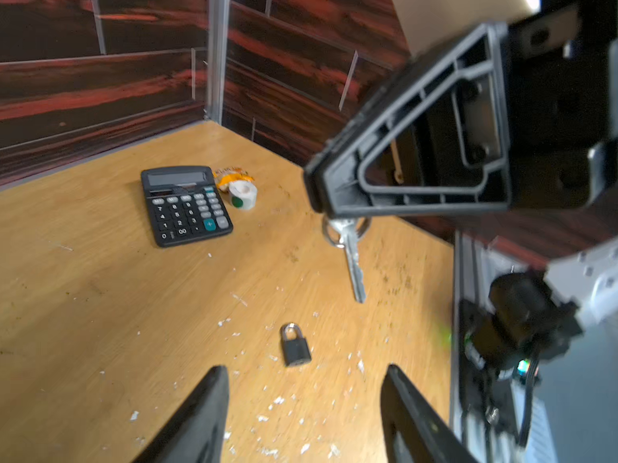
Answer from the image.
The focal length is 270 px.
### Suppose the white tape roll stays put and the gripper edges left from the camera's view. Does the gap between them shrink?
yes

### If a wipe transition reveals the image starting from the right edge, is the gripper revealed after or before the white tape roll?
before

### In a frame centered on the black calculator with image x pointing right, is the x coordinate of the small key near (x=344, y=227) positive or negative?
positive

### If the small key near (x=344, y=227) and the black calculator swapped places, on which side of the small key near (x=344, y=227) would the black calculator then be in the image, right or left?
right

